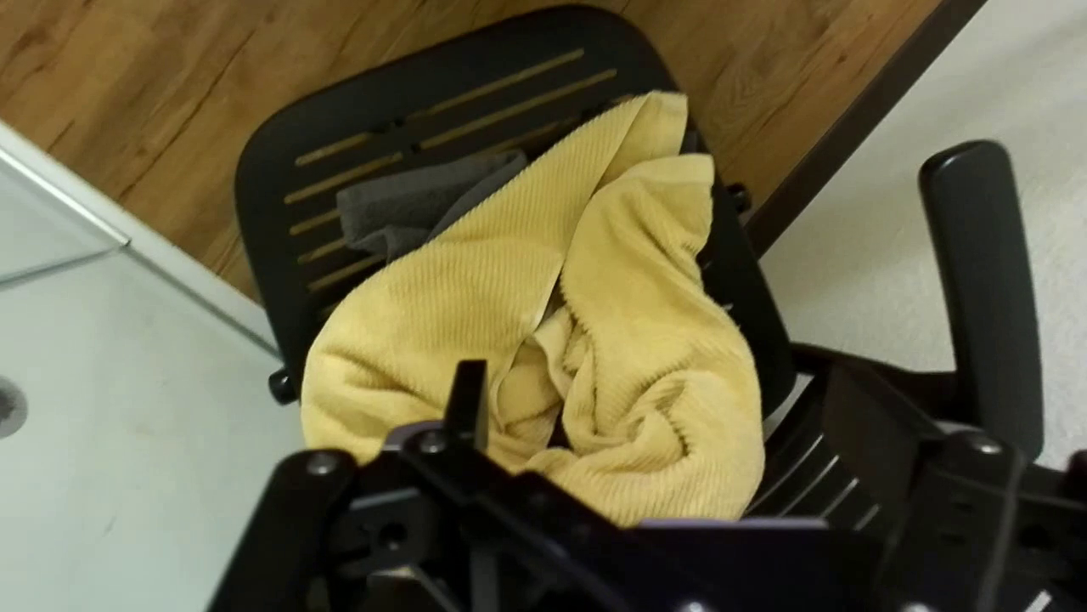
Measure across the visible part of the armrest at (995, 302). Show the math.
Physical span ≈ 5.5 cm
Edge pixels: (946, 310), (1034, 297)
Span in pixels = √((1034 − 946)² + (310 − 297)²) = 89 px
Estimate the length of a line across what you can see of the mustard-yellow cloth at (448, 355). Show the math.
Physical span ≈ 37.5 cm
Edge pixels: (302, 386), (714, 301)
Span in pixels = √((714 − 302)² + (386 − 301)²) = 421 px
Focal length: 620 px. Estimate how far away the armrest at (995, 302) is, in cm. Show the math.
Distance = focal length × physical span ÷ span in pixels = 620 × 5.5 ÷ 89 = 38.3 cm
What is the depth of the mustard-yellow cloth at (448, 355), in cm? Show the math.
Distance = focal length × physical span ÷ span in pixels = 620 × 37.5 ÷ 421 = 55.2 cm
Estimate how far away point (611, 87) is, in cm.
55.3
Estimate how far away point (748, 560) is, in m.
0.089
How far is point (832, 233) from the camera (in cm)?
100.6
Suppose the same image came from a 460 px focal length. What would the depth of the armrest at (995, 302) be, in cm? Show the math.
Distance = focal length × physical span ÷ span in pixels = 460 × 5.5 ÷ 89 = 28.4 cm
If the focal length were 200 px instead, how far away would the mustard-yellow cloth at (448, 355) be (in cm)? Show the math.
Distance = focal length × physical span ÷ span in pixels = 200 × 37.5 ÷ 421 = 17.8 cm
